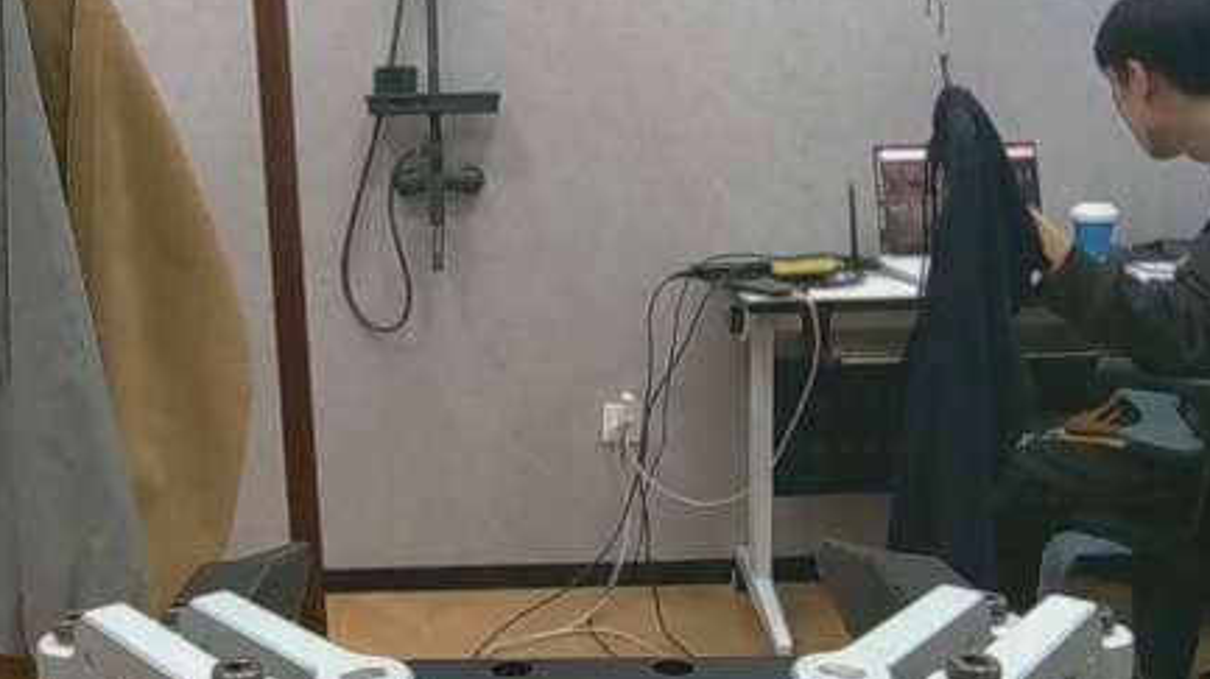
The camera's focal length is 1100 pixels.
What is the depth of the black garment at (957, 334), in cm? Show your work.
Real size ≈ 9.9 cm
Endpoints: (914, 331), (1014, 340)
Apparent size = √((1014 - 914)² + (340 - 331)²) = 100 px
Distance = focal length × real size / apparent size = 1100 × 9.9 / 100 = 108.9 cm
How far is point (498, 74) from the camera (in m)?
2.379
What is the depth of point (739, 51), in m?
2.368
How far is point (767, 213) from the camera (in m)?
2.422
